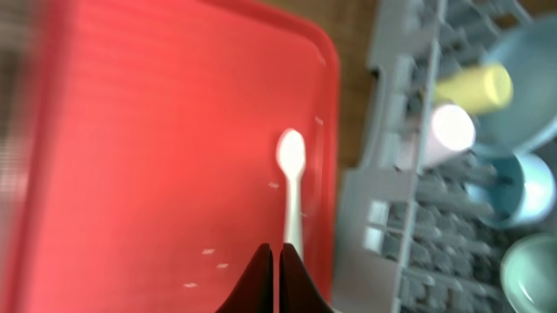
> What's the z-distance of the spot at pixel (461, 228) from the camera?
42.8 centimeters.
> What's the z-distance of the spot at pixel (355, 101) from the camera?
39.0 centimeters.
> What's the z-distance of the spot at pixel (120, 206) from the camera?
25.1 centimeters.
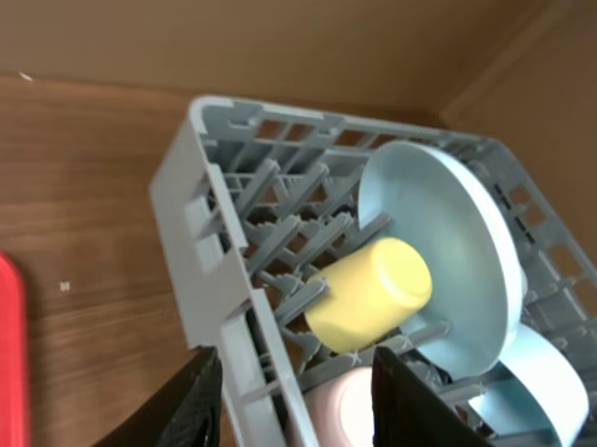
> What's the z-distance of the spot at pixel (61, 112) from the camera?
35.9 centimeters.
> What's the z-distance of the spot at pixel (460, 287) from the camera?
28.6 centimeters.
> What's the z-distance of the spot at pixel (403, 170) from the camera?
30.3 centimeters.
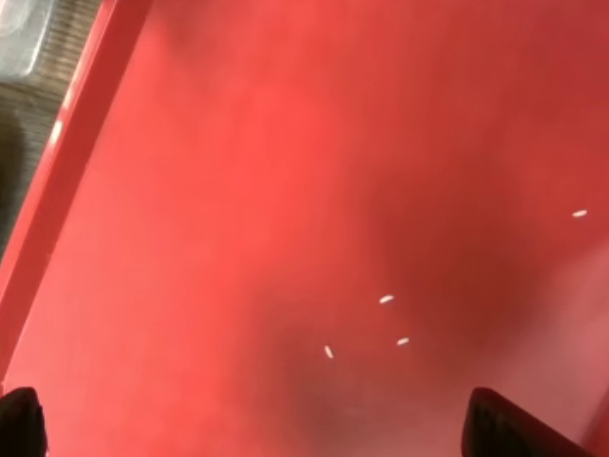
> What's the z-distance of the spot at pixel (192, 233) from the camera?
23.0 centimeters.
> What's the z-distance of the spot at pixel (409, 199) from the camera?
24.7 centimeters.
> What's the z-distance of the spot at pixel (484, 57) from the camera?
24.3 centimeters.
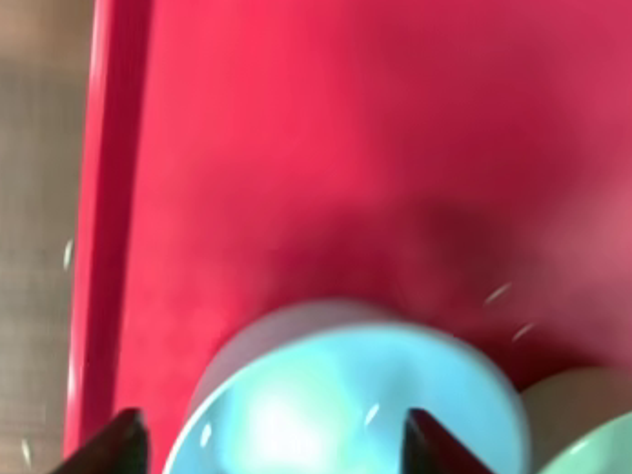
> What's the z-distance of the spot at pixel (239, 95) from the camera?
19.0 centimeters.
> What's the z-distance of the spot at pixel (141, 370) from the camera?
21.1 centimeters.
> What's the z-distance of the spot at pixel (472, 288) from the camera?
23.2 centimeters.
